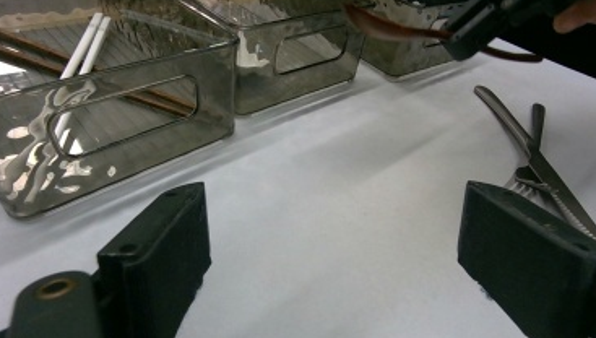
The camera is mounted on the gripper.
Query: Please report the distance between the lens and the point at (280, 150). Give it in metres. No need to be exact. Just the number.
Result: 0.27
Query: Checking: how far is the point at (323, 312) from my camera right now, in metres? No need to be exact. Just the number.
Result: 0.18
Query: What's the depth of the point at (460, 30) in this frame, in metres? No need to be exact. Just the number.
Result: 0.26
